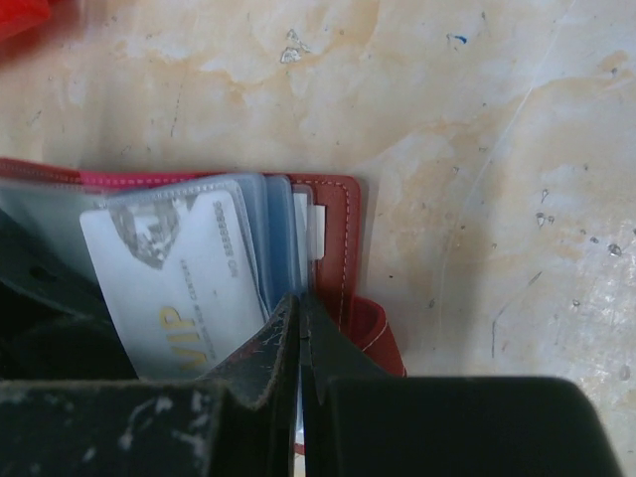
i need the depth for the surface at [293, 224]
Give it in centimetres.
14.2 centimetres.
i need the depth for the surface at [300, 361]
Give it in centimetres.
9.7 centimetres.
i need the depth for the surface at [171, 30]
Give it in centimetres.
17.5 centimetres.
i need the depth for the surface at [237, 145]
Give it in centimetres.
16.6 centimetres.
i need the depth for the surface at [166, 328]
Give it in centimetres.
14.4 centimetres.
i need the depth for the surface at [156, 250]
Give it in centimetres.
13.5 centimetres.
